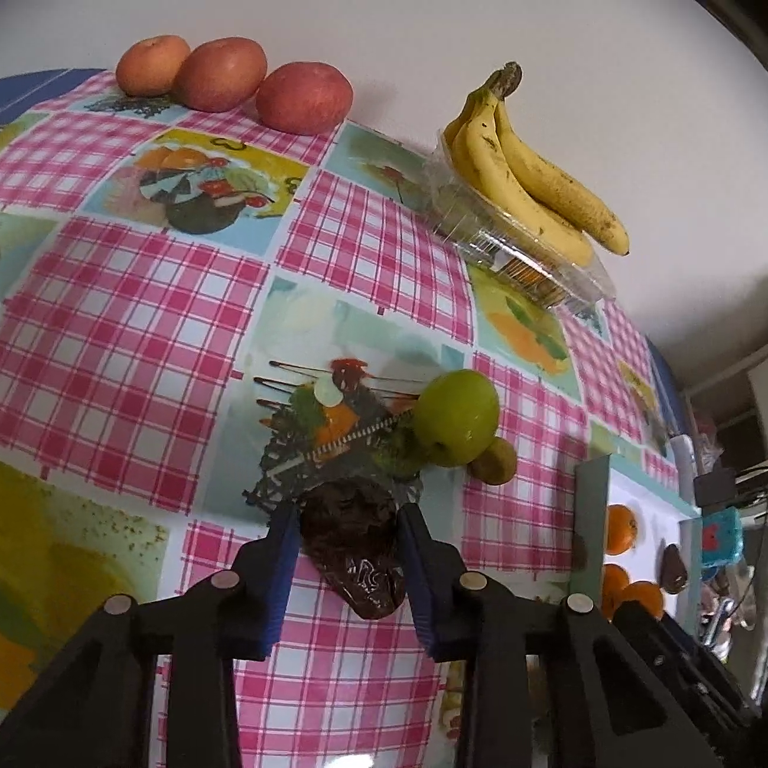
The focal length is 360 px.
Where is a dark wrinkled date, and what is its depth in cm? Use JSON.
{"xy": [353, 547], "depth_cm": 11.4}
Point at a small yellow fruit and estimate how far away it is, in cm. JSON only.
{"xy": [496, 462], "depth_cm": 16.4}
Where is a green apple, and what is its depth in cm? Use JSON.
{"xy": [458, 415], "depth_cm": 14.2}
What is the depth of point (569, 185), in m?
0.20
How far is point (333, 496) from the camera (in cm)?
11.8
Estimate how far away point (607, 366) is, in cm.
29.3
